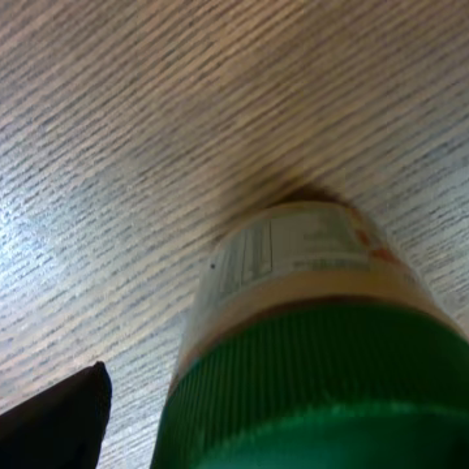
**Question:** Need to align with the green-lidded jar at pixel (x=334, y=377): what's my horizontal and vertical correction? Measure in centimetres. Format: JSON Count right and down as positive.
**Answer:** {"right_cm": 0.5, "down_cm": -3.2}

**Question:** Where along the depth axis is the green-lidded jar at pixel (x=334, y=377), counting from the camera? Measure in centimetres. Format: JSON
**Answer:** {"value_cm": 5.4}

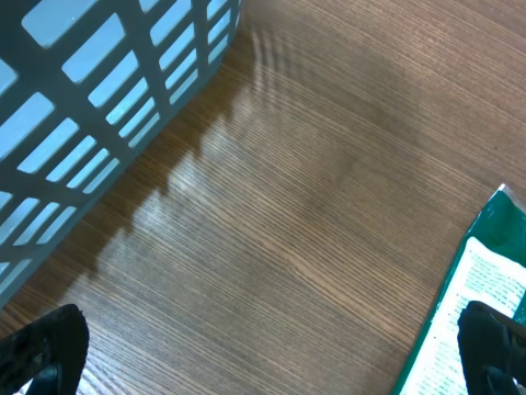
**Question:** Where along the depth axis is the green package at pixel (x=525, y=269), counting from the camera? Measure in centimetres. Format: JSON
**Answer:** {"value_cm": 25.6}

